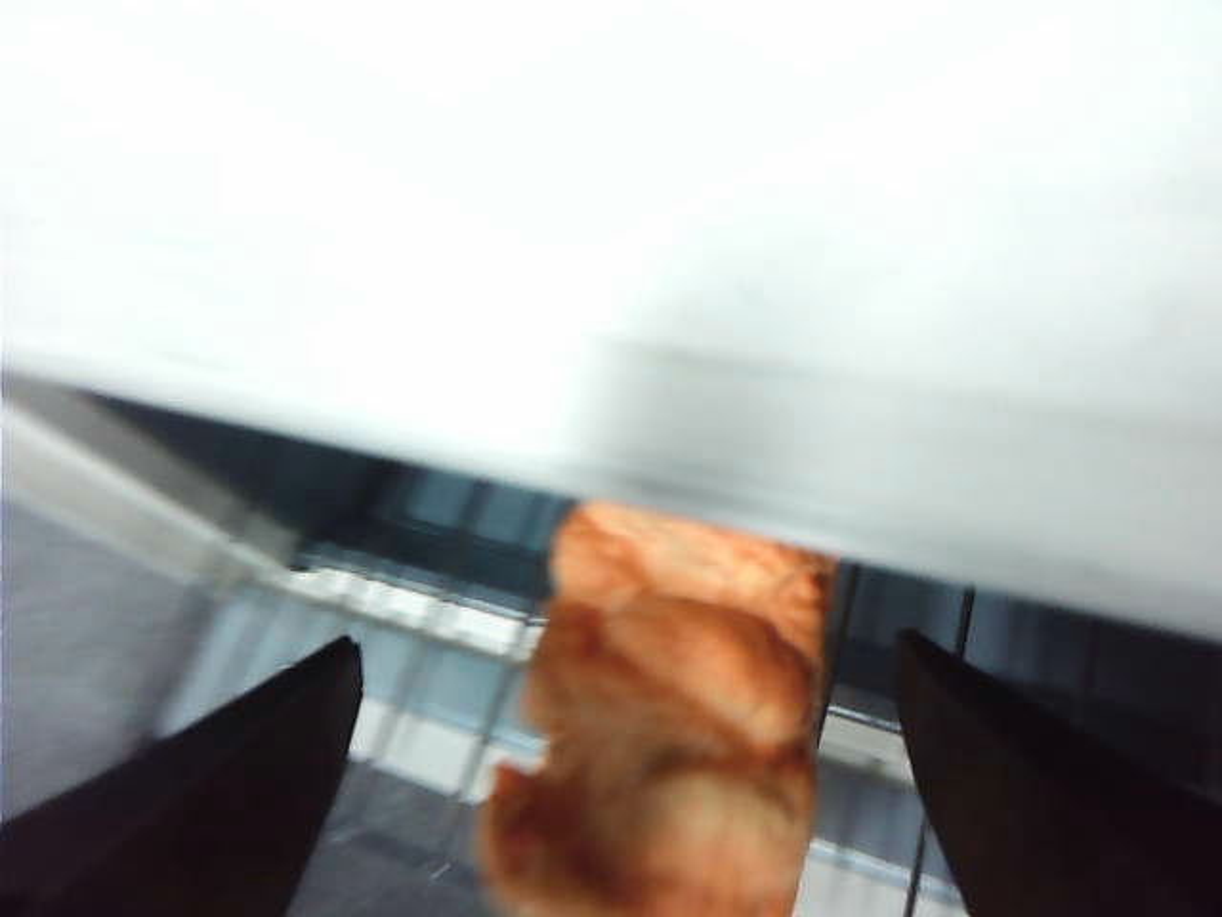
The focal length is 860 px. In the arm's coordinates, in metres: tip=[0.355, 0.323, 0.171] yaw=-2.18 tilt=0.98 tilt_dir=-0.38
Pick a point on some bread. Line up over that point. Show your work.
Bread: pixel (671, 747)
Where the gripper would land: (633, 662)
Gap right in the picture ≈ 0.012 m
Gap up in the picture ≈ -0.019 m
Picture right, in the arm's axes = (cos(yaw), sin(yaw)) = (cos(-2.18), sin(-2.18)) = (-0.572, -0.820)
Picture up, in the arm's axes = (-sin(yaw), cos(yaw)) = (0.820, -0.572)
Move = gap right · picture right + gap up · picture up = 0.012 · (-0.572, -0.820) + (-0.019) · (0.820, -0.572) = (-0.022, 0.001) m
Target = tip + move = (0.355, 0.323) + (-0.022, 0.001) = (0.333, 0.324) m
Length of the move = √((-0.022)² + 0.001²) = 0.022 m
Lined up before moving (within 0.02 m)? 0.022 ≥ 0.02, so no
